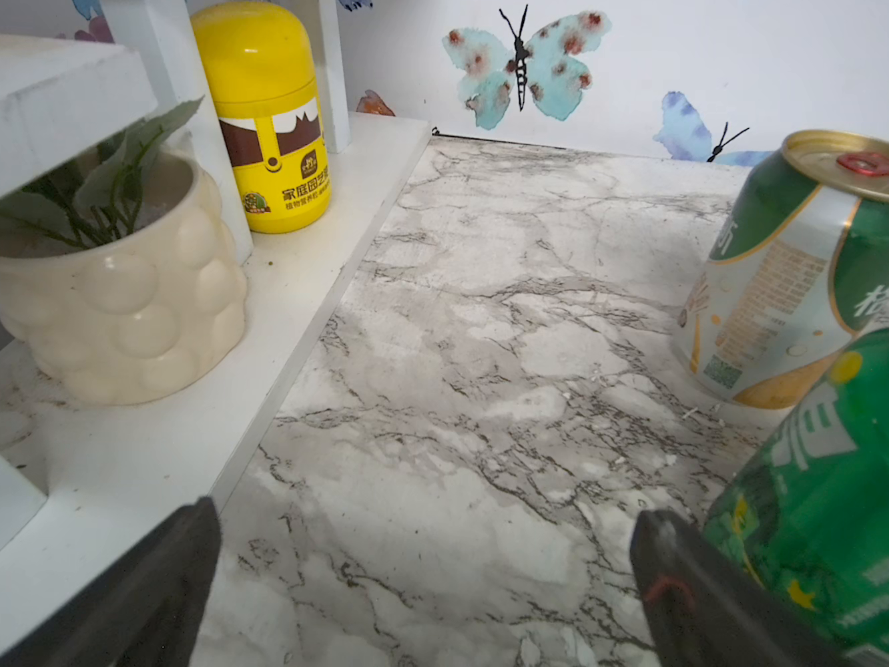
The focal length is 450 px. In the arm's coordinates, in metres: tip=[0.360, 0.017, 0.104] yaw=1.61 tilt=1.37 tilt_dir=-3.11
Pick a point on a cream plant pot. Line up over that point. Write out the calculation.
Cream plant pot: at (125, 314)
Spot straight below the gripper: (420, 663)
Offset right in the image ≈ -0.117 m
Offset up in the image ≈ 0.087 m
Image right, in the arm's axes = (cos(yaw), sin(yaw)) = (cos(1.61), sin(1.61)) = (-0.039, 0.999)
Image up, in the arm's axes = (-sin(yaw), cos(yaw)) = (-0.999, -0.039)
Move = offset right × image right + offset up × image up = -0.117 × (-0.039, 0.999) + 0.087 × (-0.999, -0.039) = (-0.082, -0.120) m
Goal = tip + move = (0.360, 0.017) + (-0.082, -0.120) = (0.278, -0.103) m
Length of the move = √((-0.082)² + (-0.120)²) = 0.145 m
Already lined up (within 0.02 m)? 0.145 ≥ 0.02, so no
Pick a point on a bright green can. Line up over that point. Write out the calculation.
Bright green can: at (886, 515)
Spot straight below the gripper: (420, 663)
Offset right in the image ≈ 0.109 m
Offset up in the image ≈ 0.007 m
Image right, in the arm's axes = (cos(yaw), sin(yaw)) = (cos(1.61), sin(1.61)) = (-0.039, 0.999)
Image up, in the arm's axes = (-sin(yaw), cos(yaw)) = (-0.999, -0.039)
Move = offset right × image right + offset up × image up = 0.109 × (-0.039, 0.999) + 0.007 × (-0.999, -0.039) = (-0.011, 0.109) m
Goal = tip + move = (0.360, 0.017) + (-0.011, 0.109) = (0.349, 0.126) m
Length of the move = √((-0.011)² + 0.109²) = 0.110 m
Already lined up (within 0.02 m)? 0.110 ≥ 0.02, so no
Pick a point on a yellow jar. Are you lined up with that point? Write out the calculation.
Yellow jar: at (254, 42)
Spot straight below the gripper: (420, 663)
Offset right in the image ≈ -0.091 m
Offset up in the image ≈ 0.219 m
Image right, in the arm's axes = (cos(yaw), sin(yaw)) = (cos(1.61), sin(1.61)) = (-0.039, 0.999)
Image up, in the arm's axes = (-sin(yaw), cos(yaw)) = (-0.999, -0.039)
Move = offset right × image right + offset up × image up = -0.091 × (-0.039, 0.999) + 0.219 × (-0.999, -0.039) = (-0.215, -0.099) m
Goal = tip + move = (0.360, 0.017) + (-0.215, -0.099) = (0.145, -0.082) m
Length of the move = √((-0.215)² + (-0.099)²) = 0.237 m
Lined up (within 0.02 m)? 0.237 ≥ 0.02, so no
